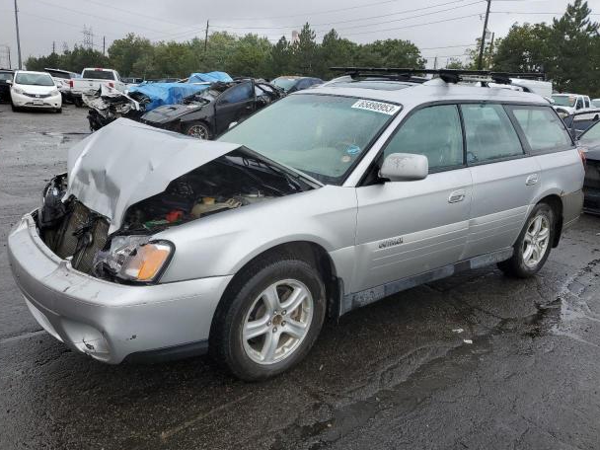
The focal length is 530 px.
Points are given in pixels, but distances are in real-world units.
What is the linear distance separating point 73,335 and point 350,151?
195 cm

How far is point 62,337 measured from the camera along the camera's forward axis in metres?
2.68

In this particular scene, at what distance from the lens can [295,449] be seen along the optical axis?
8.13ft

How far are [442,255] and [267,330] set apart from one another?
1535 mm

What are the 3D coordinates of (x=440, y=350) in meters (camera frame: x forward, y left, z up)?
(3.53, -0.94, -0.84)

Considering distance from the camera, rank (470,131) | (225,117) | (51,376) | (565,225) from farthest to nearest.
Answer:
(225,117), (565,225), (470,131), (51,376)

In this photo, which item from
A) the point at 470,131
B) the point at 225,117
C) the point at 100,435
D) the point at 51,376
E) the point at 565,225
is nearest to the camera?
the point at 100,435

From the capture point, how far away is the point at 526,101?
15.5ft

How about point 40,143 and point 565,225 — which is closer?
point 565,225

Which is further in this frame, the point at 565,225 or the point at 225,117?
the point at 225,117

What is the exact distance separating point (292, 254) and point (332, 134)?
40.7 inches

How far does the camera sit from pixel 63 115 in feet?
69.4

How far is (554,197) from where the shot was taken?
4867 millimetres

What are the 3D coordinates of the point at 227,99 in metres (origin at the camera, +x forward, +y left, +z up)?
(13.09, 1.78, 3.10)

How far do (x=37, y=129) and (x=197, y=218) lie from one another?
15.2 m

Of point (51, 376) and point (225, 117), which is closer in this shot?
point (51, 376)

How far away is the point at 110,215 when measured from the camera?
9.45 ft

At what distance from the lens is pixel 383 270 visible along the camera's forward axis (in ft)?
11.3

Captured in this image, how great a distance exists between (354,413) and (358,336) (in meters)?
0.91

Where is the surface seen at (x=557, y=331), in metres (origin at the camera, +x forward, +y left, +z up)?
(3.97, -1.93, -0.80)

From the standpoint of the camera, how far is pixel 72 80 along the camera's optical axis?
2578 centimetres

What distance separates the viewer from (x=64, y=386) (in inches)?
113

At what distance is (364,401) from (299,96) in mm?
2473
